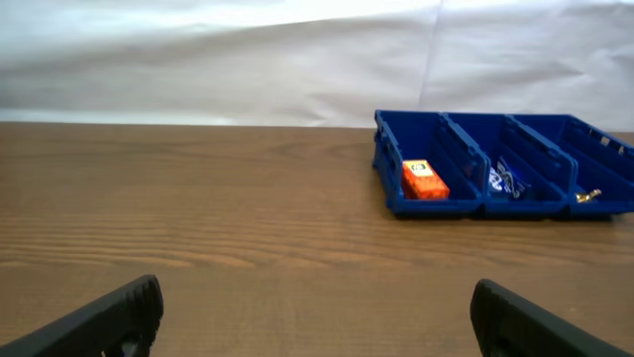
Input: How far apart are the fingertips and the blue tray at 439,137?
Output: ~40.9 cm
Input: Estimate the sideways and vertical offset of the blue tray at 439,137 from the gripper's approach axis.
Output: right: 15.8 cm, down: 7.5 cm
